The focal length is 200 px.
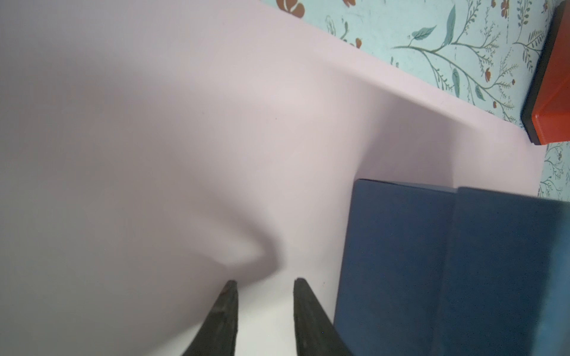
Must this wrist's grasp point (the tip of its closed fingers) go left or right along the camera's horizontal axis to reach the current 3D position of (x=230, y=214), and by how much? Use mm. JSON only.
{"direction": "left", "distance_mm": 18}

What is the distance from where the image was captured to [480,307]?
64 millimetres

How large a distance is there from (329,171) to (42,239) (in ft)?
0.373

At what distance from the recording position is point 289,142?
3.71 inches

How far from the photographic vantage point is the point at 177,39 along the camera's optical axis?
7.3 cm

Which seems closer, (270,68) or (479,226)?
(479,226)

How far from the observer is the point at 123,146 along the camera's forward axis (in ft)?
0.228

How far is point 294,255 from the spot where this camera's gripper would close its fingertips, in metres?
0.018

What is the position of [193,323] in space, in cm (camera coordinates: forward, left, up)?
(8.5, 3.3, -5.9)

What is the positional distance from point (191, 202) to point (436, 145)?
0.170 metres

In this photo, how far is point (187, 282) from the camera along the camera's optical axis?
8.3 centimetres

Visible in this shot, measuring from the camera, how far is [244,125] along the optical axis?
8.5 cm

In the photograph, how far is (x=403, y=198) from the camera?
8.9 cm

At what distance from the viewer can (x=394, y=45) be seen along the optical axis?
12.0cm

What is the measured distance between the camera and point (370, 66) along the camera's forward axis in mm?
113

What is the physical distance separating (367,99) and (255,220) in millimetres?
89

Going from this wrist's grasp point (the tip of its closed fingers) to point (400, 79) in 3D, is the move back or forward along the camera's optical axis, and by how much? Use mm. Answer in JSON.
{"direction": "forward", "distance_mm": 29}

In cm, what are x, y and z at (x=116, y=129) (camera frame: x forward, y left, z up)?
(6.8, 5.3, 1.5)

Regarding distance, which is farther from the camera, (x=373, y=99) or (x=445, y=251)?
(x=373, y=99)

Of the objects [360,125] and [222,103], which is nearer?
[222,103]

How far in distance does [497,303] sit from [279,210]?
0.078 metres

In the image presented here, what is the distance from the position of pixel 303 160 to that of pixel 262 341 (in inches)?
3.44

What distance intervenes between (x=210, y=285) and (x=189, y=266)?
13 millimetres

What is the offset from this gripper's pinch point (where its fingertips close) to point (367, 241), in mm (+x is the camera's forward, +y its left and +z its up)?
(7, -49, 19)

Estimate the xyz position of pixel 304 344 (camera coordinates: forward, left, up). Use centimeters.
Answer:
(7.2, -1.2, -5.7)
